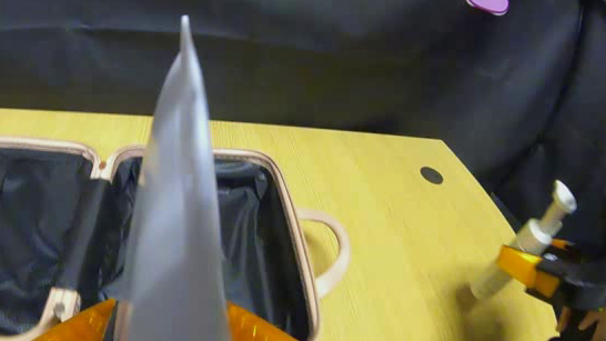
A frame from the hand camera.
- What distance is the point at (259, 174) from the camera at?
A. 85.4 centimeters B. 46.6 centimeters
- B.
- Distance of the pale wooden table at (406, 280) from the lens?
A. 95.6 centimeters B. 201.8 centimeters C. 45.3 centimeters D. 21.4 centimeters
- C.
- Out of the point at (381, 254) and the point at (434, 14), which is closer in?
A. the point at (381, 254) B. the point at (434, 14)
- A.
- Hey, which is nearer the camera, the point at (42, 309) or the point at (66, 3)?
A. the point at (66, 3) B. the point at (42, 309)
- B.
